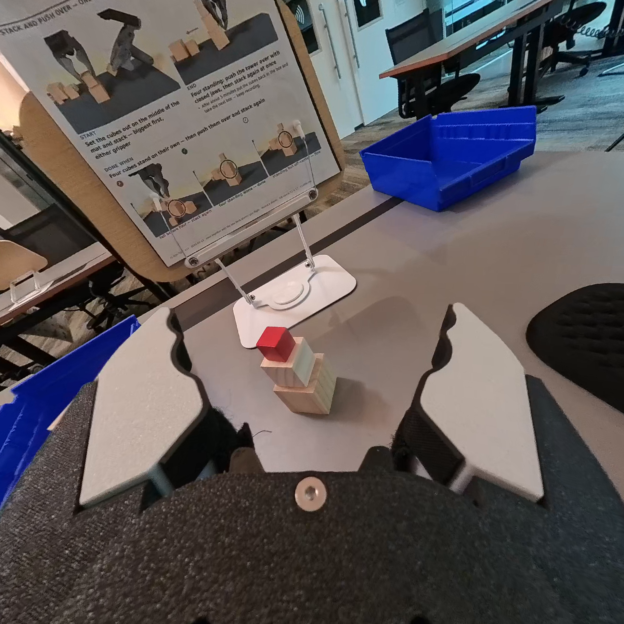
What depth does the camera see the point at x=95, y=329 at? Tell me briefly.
Somewhere near 2.46 m.
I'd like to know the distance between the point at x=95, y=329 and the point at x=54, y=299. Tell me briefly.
I get 1.05 m.
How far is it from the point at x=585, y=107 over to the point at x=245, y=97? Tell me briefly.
About 3.16 m, straight-line.
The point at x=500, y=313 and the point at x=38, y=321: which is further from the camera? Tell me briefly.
the point at x=38, y=321
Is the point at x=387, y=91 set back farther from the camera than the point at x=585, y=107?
Yes.
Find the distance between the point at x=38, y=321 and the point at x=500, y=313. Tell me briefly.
Close to 2.24 m.
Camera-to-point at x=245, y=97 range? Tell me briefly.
About 0.33 m.
